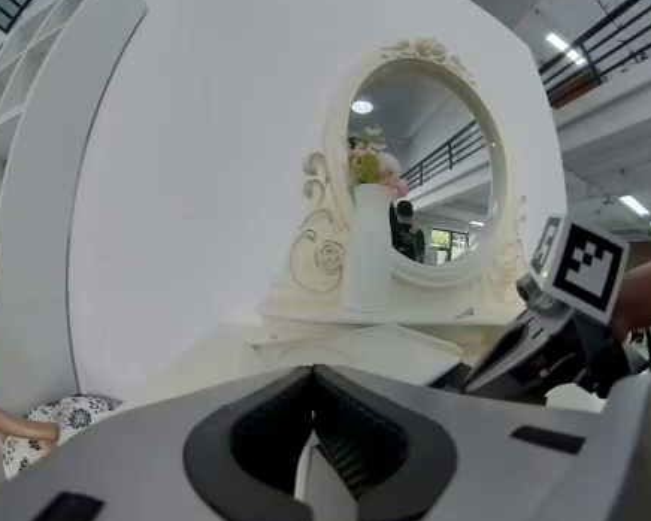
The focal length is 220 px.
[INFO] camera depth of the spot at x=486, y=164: 55 cm.
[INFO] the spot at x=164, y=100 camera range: 47 cm.
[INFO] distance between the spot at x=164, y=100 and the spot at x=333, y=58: 47 cm.
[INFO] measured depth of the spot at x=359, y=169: 40 cm.
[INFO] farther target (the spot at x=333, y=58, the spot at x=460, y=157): The spot at x=460, y=157.
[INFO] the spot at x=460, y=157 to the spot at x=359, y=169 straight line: 36 cm.
